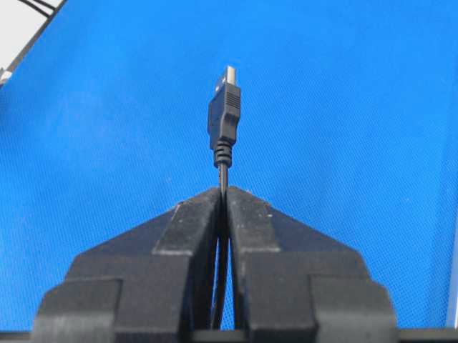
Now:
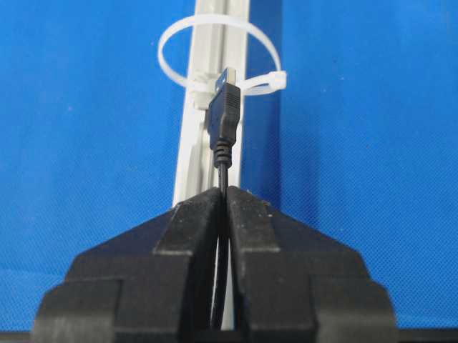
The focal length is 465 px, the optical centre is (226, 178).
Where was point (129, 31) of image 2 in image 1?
[385, 166]
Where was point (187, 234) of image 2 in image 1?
on the gripper
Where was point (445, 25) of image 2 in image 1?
out of view
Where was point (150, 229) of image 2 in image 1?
on the gripper
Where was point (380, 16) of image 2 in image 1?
out of view
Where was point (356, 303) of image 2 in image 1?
on the gripper
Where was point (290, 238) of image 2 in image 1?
on the gripper
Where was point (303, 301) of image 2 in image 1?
on the gripper
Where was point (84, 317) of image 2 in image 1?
on the gripper
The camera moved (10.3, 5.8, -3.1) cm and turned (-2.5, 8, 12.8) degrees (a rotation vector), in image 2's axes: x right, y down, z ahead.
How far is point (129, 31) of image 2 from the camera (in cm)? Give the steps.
In image 1: (385, 166)
Lens distortion: small
With the camera's turn undone = (385, 166) rotated by (2.5, -8, -12.8) degrees = (308, 120)
Disparity in x = 308 - 129 = 179 px
Pixels from centre = 308 - 226 = 82 px
Depth = (focal length × move right - pixels from centre × move ahead) / disparity = (465 × 10.3 - 82 × (-3.1)) / 179 = (4789.5 - (-254.2)) / 179 = 5043.7 / 179 = 28.2 cm
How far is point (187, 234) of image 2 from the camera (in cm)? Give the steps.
In image 1: it moves with the camera, so can't triangulate
Estimated depth ≈ 9.7 cm
